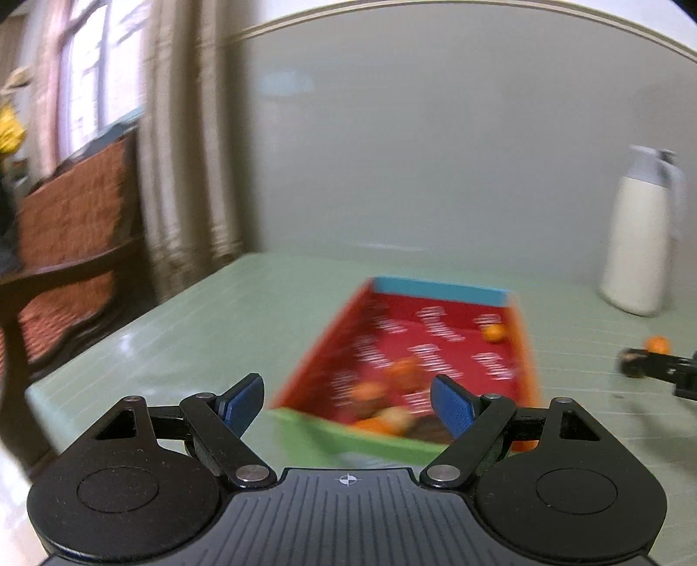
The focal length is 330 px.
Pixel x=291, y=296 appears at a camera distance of 46.9 cm.
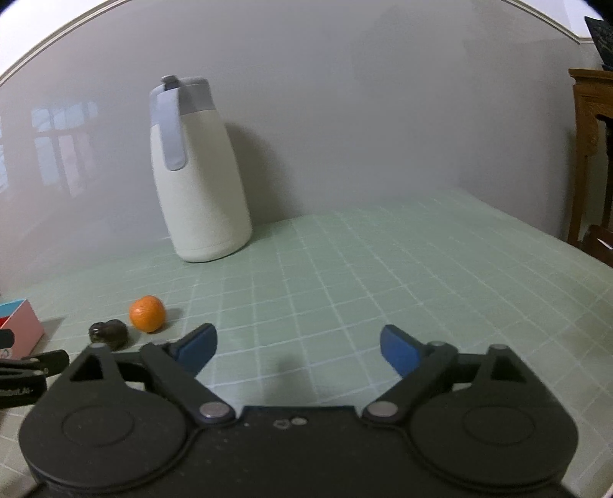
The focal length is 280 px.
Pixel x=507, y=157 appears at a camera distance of 51.2 cm.
